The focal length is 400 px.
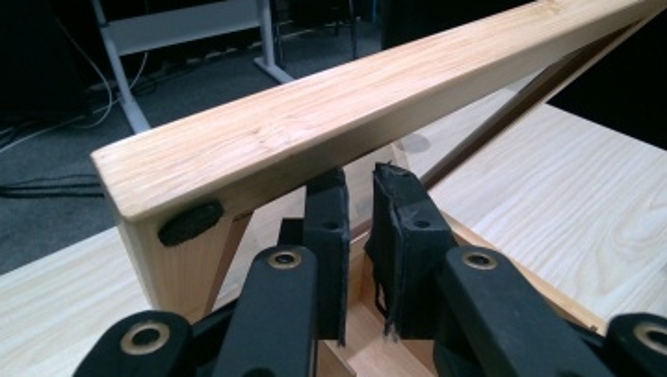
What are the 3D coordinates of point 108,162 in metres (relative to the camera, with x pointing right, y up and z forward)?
(-0.040, 0.005, 0.070)

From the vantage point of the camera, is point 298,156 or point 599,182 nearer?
point 298,156

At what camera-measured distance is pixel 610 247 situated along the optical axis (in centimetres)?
41.8

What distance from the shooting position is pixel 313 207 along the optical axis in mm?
84

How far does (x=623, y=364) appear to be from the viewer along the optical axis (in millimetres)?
57

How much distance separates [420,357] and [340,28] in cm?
288.9

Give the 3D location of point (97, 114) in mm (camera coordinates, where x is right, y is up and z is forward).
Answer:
(-1146, 361, 1896)

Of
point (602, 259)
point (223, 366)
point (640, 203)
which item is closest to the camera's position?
point (223, 366)

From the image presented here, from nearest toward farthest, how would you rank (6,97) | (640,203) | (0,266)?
(640,203)
(0,266)
(6,97)

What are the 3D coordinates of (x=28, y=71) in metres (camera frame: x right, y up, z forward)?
(-1.267, 0.487, 1.605)

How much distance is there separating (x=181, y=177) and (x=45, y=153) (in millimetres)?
1981

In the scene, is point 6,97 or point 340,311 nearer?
point 340,311

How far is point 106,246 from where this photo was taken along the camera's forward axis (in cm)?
40.6

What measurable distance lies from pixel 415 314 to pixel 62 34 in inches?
76.38

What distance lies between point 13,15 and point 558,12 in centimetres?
194.3

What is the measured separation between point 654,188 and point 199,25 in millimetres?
1965

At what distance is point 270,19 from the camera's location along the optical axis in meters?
2.085

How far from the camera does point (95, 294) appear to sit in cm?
36.2

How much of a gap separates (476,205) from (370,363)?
22.9cm

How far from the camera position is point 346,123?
8.2 centimetres

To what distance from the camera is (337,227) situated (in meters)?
0.079

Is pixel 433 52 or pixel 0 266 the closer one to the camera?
pixel 433 52

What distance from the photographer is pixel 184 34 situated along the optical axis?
192.0 cm
